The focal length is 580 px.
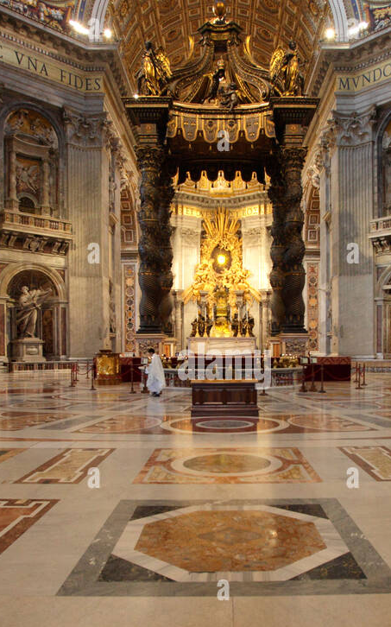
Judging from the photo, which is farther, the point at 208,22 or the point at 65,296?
the point at 65,296

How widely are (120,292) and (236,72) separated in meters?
12.0

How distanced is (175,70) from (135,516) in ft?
51.1

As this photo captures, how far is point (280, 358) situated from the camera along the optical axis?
47.8ft

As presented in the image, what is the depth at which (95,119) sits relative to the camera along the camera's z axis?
22.2 metres

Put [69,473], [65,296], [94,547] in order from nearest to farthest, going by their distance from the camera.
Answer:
[94,547]
[69,473]
[65,296]

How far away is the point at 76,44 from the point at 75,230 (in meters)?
6.15

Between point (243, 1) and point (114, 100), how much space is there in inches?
327

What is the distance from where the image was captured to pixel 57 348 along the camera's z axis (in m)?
20.7

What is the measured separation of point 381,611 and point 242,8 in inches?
1191

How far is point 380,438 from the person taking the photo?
17.4 feet

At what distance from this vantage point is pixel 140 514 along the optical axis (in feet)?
9.53

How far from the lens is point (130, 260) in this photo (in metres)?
30.8

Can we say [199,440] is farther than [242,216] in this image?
No

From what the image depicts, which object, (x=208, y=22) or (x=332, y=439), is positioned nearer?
(x=332, y=439)

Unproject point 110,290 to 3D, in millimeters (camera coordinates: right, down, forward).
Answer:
(-3208, -758, 22975)

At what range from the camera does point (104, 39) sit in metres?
22.9

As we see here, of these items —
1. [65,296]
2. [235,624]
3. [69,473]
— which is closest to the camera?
[235,624]

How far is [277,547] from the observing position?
7.75 feet

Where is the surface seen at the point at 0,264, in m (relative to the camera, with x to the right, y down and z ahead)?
(-6.21, -1.44, 19.51)

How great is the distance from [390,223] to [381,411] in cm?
1392

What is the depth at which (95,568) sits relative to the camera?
85.0 inches

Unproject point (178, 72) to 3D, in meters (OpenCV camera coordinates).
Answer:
(-0.41, -6.14, 16.45)
